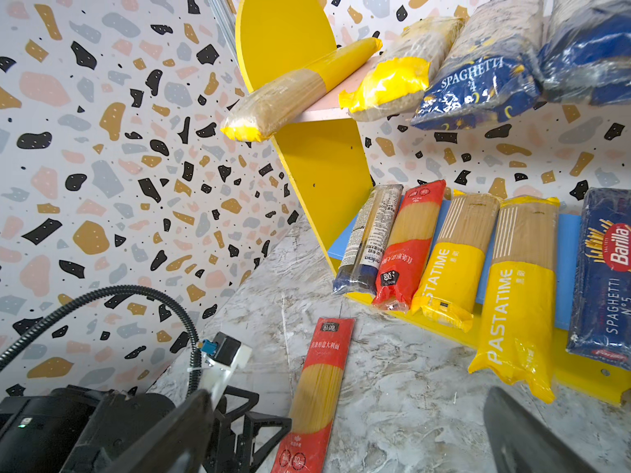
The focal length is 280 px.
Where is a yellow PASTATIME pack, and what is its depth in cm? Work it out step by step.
Pixel: (518, 314)
Opposite edges: (511, 384), (537, 265)
Size in pixels = √((537 − 511)² + (384 − 265)²) = 122 px
Actual size ≈ 15.0 cm
Depth = focal length × actual size / size in pixels = 280 × 15.0 / 122 = 34.4 cm
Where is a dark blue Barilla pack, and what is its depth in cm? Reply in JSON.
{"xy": [611, 328], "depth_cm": 27.9}
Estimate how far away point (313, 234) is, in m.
0.879
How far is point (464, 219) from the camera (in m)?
0.470
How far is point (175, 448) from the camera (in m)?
0.074
